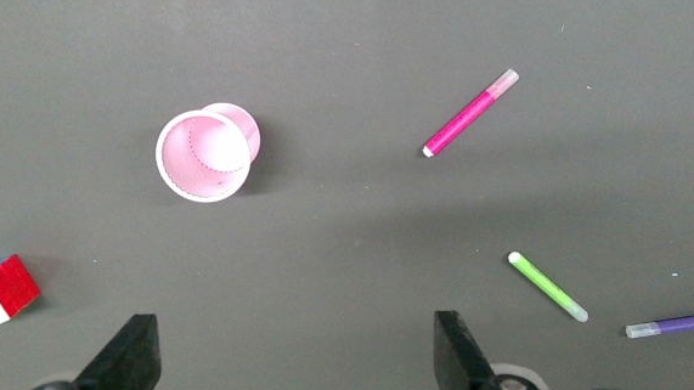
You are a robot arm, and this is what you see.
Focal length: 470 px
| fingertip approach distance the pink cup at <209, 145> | 38.2 centimeters |
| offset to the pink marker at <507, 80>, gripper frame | right 21.0 centimeters, up 12.5 centimeters, forward 37.3 centimeters |
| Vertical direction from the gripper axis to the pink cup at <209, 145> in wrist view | up |
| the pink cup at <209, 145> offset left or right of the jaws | left 12.7 centimeters |
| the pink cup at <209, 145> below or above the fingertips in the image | above |
